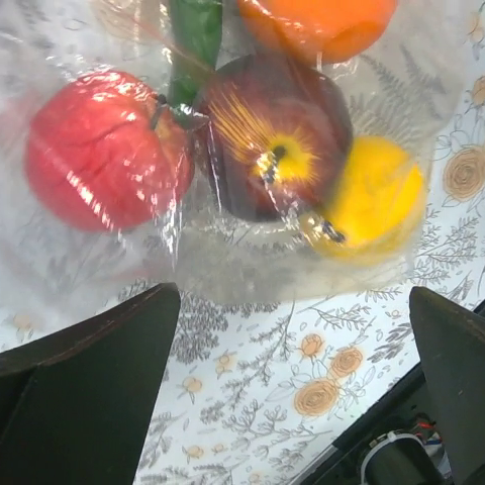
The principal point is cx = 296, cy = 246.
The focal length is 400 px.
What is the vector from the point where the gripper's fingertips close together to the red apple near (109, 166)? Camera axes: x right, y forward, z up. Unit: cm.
(-7.1, 0.3, 4.9)

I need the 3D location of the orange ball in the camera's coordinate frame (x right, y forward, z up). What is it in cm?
(1.7, 16.6, 9.1)

